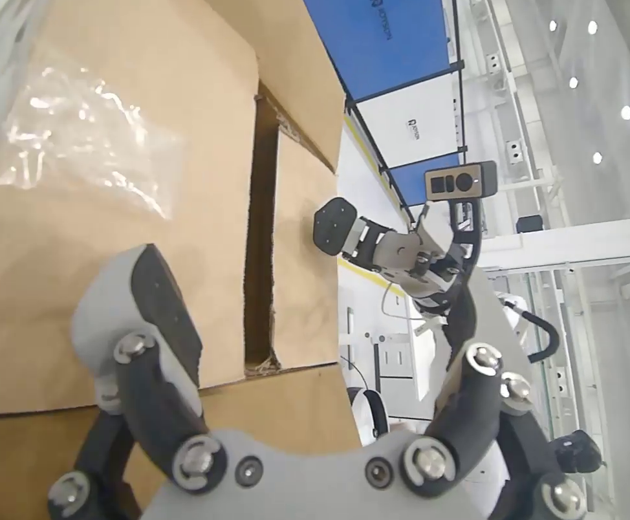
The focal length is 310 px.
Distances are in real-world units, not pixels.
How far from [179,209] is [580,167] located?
6357mm

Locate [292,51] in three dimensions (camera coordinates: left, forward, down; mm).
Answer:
(21, 287, -199)

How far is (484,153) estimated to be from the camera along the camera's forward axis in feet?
16.285

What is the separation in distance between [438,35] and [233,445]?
331.2 cm

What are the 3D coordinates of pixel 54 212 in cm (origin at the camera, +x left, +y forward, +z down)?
(9.9, 11.2, -1.8)

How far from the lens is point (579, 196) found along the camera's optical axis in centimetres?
468.9

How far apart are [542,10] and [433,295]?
6.471 m

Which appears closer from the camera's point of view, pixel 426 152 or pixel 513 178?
pixel 426 152

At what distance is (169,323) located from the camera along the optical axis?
0.095m

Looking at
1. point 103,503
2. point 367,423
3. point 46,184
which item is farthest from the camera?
point 367,423

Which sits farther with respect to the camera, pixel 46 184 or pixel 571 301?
pixel 571 301

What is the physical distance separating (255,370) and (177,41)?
0.213m

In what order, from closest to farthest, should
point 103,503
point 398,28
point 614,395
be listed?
point 103,503 < point 398,28 < point 614,395

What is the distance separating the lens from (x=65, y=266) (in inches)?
4.46

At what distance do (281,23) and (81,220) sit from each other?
0.823ft

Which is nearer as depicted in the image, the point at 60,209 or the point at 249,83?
the point at 60,209

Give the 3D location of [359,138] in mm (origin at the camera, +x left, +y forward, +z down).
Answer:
(-550, 3782, -1505)

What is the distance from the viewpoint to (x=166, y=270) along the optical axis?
4.40 inches

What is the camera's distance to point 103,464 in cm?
7.2

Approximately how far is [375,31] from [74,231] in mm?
3107

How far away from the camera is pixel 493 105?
480.3 centimetres

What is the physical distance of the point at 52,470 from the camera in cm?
9.8

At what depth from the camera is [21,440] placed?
0.093m
